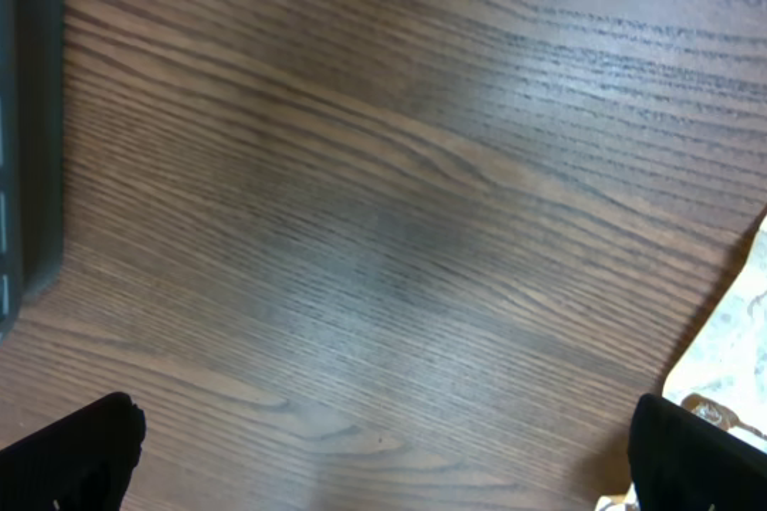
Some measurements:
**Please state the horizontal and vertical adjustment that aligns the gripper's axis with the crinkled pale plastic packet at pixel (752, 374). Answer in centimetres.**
15.8 right, 5.7 down

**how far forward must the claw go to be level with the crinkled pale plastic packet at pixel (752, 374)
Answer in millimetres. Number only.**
81

